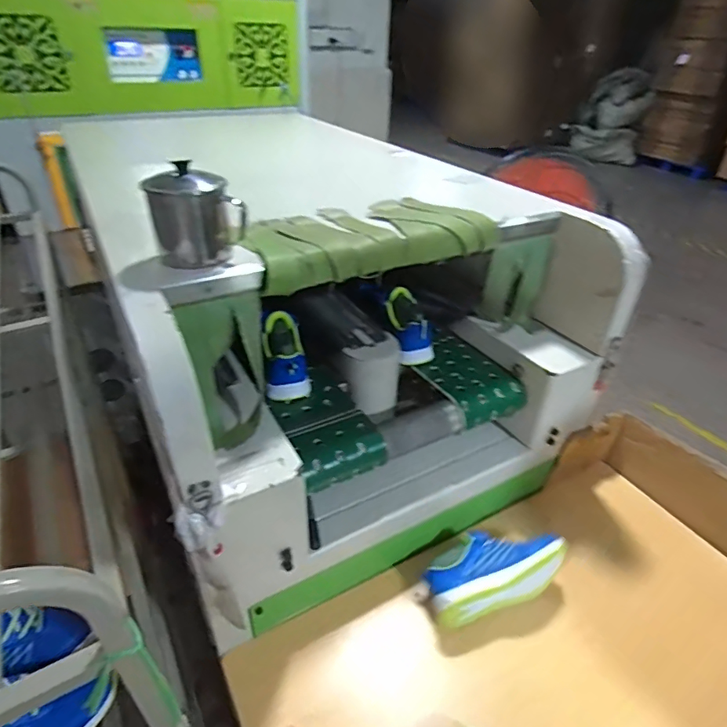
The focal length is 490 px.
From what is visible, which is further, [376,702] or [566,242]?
[566,242]

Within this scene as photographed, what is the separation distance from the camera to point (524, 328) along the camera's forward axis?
0.878 m

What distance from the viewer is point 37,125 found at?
4.929 feet

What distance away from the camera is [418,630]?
727mm

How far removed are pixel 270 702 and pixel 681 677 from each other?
1.860 ft

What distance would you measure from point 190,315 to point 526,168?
93.7 centimetres

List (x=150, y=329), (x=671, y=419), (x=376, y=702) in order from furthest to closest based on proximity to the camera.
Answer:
(x=671, y=419) > (x=376, y=702) > (x=150, y=329)

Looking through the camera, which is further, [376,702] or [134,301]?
[376,702]

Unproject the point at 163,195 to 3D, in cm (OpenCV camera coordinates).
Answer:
(-21.3, -17.9, 52.0)

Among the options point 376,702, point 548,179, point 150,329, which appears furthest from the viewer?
point 548,179

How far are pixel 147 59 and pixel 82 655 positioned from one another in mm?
1763

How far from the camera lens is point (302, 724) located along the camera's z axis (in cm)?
62.4

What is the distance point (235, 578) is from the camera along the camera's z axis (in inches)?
25.22

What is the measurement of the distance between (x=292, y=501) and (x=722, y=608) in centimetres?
69.5

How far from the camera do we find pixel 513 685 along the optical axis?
2.194ft

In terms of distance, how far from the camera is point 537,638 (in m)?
0.717

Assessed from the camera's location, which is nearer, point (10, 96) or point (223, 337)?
point (223, 337)

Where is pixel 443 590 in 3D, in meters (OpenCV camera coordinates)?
(0.118, 0.336, 0.716)

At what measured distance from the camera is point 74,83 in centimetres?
153.0

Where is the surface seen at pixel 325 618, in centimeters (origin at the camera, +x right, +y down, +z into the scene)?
(-5.7, 38.5, 73.2)

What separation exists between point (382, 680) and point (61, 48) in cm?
176.5

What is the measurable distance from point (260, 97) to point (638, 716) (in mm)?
1955

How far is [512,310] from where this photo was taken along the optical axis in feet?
2.858
